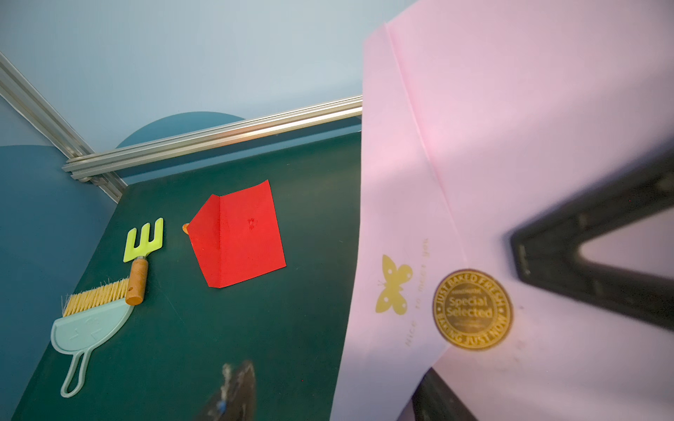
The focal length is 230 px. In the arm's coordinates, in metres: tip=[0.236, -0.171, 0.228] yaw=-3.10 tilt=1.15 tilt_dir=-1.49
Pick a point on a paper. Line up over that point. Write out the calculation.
Paper: pixel (232, 230)
Where the gripper would land: (337, 374)
Error right in the image ≈ -0.207 m
Error up in the image ≈ 0.257 m
Image right, in the arm's axes = (cos(yaw), sin(yaw)) = (cos(-3.10), sin(-3.10)) = (-0.999, -0.042)
Image up, in the arm's axes = (-sin(yaw), cos(yaw)) = (0.042, -0.999)
Move = error right × image right + error up × image up = -0.207 × (-0.999, -0.042) + 0.257 × (0.042, -0.999) = (0.218, -0.248) m
Goal = tip + move = (0.236, -0.171) + (0.218, -0.248) = (0.454, -0.419) m
Length of the move = √(0.218² + (-0.248)²) = 0.330 m
Lined up to begin with (within 0.02 m)? 0.330 ≥ 0.02, so no
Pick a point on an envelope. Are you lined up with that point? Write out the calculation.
Envelope: pixel (518, 98)
Where the gripper would land: (337, 374)
Error right in the image ≈ 0.072 m
Error up in the image ≈ 0.064 m
Image right, in the arm's axes = (cos(yaw), sin(yaw)) = (cos(-3.10), sin(-3.10)) = (-0.999, -0.042)
Image up, in the arm's axes = (-sin(yaw), cos(yaw)) = (0.042, -0.999)
Move = error right × image right + error up × image up = 0.072 × (-0.999, -0.042) + 0.064 × (0.042, -0.999) = (-0.069, -0.067) m
Goal = tip + move = (0.236, -0.171) + (-0.069, -0.067) = (0.167, -0.238) m
Length of the move = √((-0.069)² + (-0.067)²) = 0.096 m
Lined up (within 0.02 m)? 0.096 ≥ 0.02, so no
